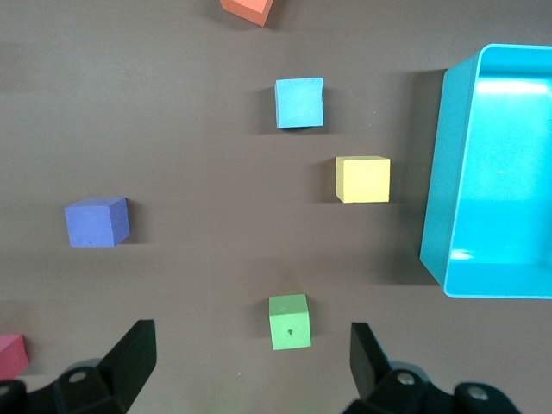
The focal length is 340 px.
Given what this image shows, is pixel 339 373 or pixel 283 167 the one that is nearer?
pixel 283 167

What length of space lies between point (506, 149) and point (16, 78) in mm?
734

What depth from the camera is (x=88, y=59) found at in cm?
47.1

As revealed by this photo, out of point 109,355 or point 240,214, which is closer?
point 109,355

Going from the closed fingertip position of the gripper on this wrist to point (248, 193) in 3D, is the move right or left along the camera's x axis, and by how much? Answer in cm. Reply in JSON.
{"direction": "left", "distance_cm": 3.5}

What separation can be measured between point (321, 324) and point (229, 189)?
28.0 centimetres

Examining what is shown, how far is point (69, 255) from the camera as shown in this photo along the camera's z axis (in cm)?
53.6

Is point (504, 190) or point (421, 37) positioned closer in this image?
point (421, 37)

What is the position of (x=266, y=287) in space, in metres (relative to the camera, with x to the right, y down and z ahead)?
(-0.019, 0.132, 0.557)

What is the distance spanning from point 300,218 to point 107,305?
1.167ft

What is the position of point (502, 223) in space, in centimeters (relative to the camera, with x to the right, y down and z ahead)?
(36.3, 2.5, 53.6)

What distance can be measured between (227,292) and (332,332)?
0.195 m

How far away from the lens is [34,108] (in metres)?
0.485

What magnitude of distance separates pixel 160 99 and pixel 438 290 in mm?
540

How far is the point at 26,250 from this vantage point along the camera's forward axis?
533 mm

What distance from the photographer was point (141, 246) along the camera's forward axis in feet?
1.755

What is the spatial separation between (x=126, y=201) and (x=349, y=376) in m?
0.489

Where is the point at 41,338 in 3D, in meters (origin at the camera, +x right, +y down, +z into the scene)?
(-0.407, 0.224, 0.568)

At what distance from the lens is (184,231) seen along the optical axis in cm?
53.1

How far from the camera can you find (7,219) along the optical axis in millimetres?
523

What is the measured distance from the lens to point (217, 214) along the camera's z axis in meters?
0.526

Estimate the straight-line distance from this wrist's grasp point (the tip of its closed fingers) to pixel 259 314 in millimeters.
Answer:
421

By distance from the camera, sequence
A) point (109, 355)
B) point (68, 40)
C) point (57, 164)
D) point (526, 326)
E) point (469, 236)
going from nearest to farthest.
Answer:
1. point (109, 355)
2. point (68, 40)
3. point (57, 164)
4. point (469, 236)
5. point (526, 326)

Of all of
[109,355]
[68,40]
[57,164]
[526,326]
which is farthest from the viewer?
[526,326]

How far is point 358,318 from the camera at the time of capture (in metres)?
0.573

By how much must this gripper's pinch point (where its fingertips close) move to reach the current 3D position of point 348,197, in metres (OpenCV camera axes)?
(0.107, -0.074, 0.299)

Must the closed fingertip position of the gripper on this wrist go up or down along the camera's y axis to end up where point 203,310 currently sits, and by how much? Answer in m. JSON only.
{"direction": "down", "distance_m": 0.112}
